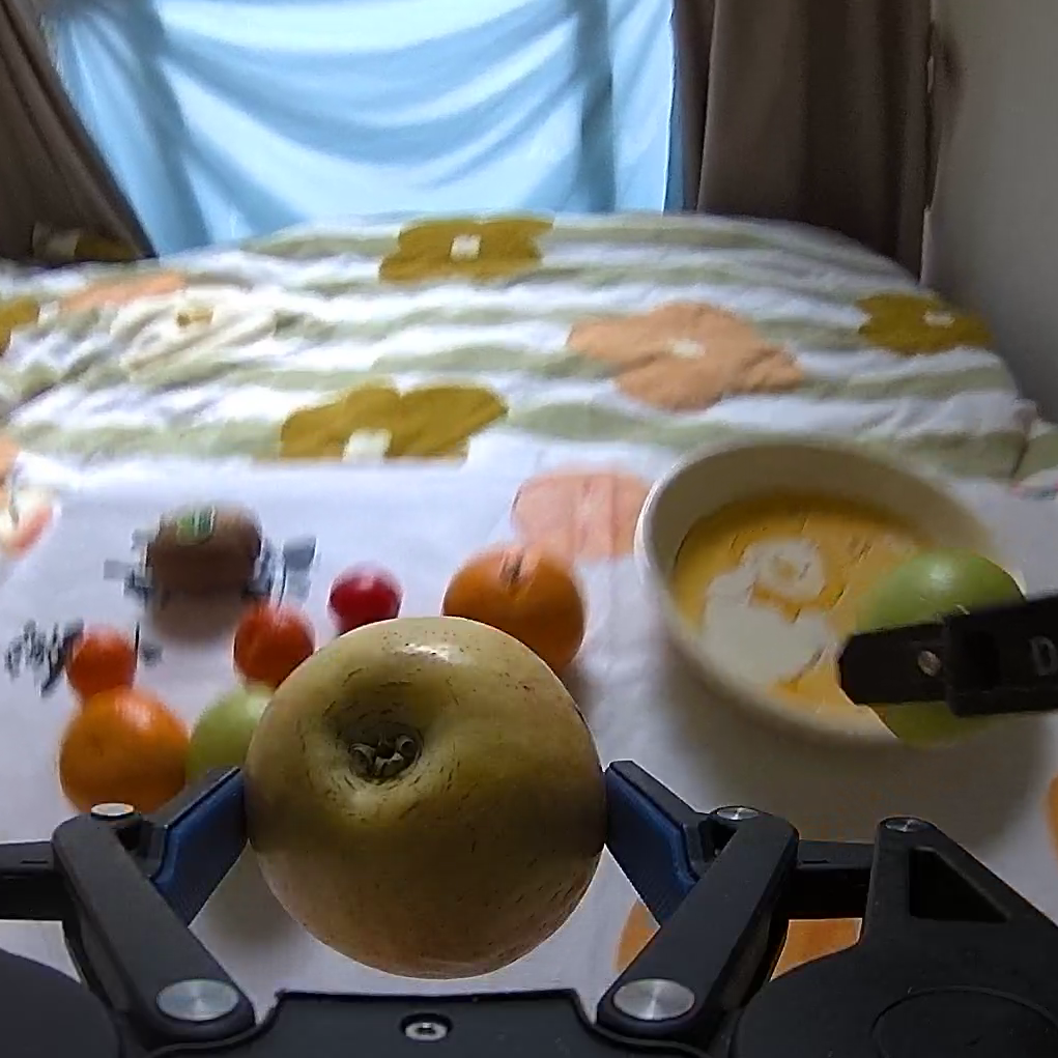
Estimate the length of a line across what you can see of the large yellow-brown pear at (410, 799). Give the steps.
Physical span ~ 6.0 cm
Endpoints: (249, 812), (602, 784)
Span in pixels = sqrt((602 - 249)**2 + (812 - 784)**2) = 354 px
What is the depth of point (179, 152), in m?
1.469
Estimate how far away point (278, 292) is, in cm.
115.7
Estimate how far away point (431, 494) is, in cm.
44.4
